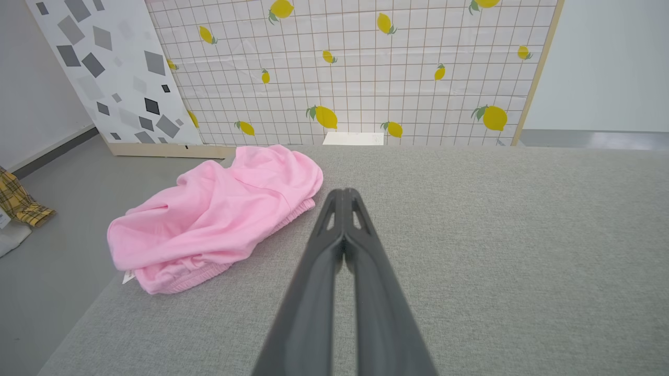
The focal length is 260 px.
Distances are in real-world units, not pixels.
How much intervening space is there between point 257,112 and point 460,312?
933mm

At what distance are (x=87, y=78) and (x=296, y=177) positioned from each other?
122.0 cm

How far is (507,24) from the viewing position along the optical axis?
68.7 centimetres

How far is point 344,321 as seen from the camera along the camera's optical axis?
0.695 ft

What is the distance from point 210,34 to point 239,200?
0.812 metres

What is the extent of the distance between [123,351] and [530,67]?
105.0cm

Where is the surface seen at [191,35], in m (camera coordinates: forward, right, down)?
(0.837, -0.468, -0.477)

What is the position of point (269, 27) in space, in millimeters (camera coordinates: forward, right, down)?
(790, -194, -469)

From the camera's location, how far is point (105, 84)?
994 millimetres

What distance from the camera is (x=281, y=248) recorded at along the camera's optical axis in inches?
10.95

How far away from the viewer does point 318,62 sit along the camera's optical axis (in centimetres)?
83.1

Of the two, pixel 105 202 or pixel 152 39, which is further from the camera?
pixel 105 202

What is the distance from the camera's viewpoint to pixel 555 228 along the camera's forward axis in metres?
0.261

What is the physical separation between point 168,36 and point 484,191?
3.414 ft

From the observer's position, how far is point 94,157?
128.7 centimetres

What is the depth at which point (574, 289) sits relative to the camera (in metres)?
0.210

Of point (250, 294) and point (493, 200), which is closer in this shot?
point (250, 294)

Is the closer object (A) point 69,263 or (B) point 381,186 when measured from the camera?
(B) point 381,186

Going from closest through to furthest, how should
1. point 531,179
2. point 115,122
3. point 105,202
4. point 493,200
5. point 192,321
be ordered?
point 192,321, point 493,200, point 531,179, point 105,202, point 115,122

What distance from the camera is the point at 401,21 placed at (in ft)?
2.386

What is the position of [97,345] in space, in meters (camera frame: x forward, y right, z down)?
(0.223, -0.217, 0.156)

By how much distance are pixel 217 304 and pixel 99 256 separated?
82.1 cm

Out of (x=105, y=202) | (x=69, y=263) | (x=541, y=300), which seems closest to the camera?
(x=541, y=300)
